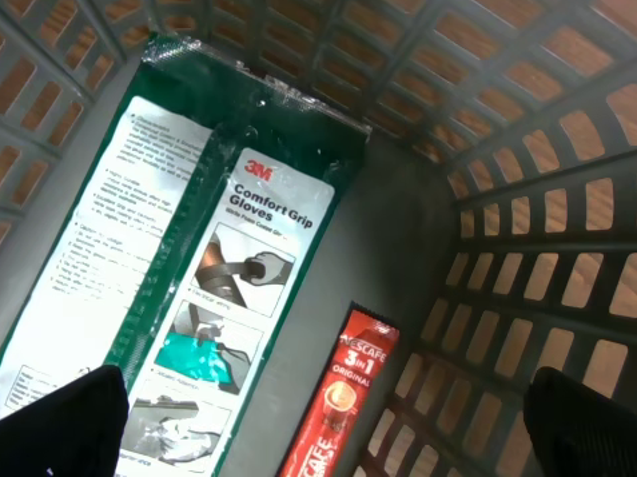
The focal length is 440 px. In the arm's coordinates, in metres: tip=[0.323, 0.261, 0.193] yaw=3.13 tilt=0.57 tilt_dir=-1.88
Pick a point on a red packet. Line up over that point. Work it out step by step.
Red packet: pixel (367, 338)
Spot straight below the gripper: (268, 316)
Gap right in the image ≈ 0.062 m
Gap up in the image ≈ -0.014 m
Image right, in the arm's axes = (cos(yaw), sin(yaw)) = (cos(3.13), sin(3.13)) = (-1.000, 0.012)
Image up, in the arm's axes = (-sin(yaw), cos(yaw)) = (-0.012, -1.000)
Move = gap right × image right + gap up × image up = 0.062 × (-1.000, 0.012) + (-0.014) × (-0.012, -1.000) = (-0.062, 0.015) m
Target = tip + move = (0.323, 0.261) + (-0.062, 0.015) = (0.261, 0.276) m
Distance to move = √((-0.062)² + 0.015²) = 0.064 m
Lined up before moving (within 0.02 m)? 0.064 ≥ 0.02, so no
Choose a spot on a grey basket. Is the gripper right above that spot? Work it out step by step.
Grey basket: pixel (537, 234)
Spot straight below the gripper: (268, 316)
Gap right in the image ≈ 0.129 m
Gap up in the image ≈ 0.047 m
Image right, in the arm's axes = (cos(yaw), sin(yaw)) = (cos(3.13), sin(3.13)) = (-1.000, 0.012)
Image up, in the arm's axes = (-sin(yaw), cos(yaw)) = (-0.012, -1.000)
Move = gap right × image right + gap up × image up = 0.129 × (-1.000, 0.012) + 0.047 × (-0.012, -1.000) = (-0.130, -0.045) m
Target = tip + move = (0.323, 0.261) + (-0.130, -0.045) = (0.193, 0.216) m
Distance to move = √((-0.130)² + (-0.045)²) = 0.138 m
Lined up (within 0.02 m)? 0.138 ≥ 0.02, so no
